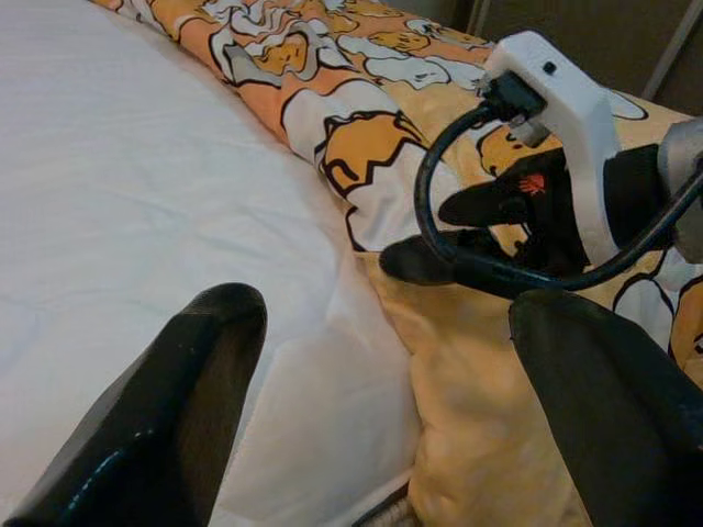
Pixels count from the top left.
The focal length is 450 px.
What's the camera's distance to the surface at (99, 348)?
23.1 centimetres
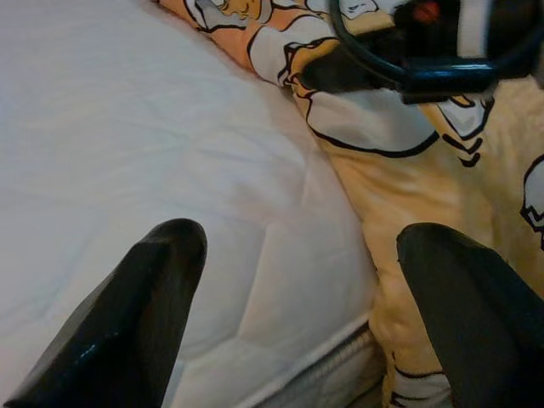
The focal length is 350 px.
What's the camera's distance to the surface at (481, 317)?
6.5 centimetres
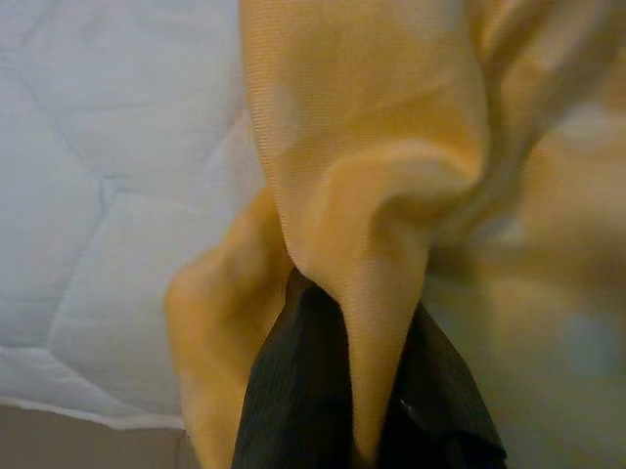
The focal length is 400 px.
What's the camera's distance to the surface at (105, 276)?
13.1 centimetres
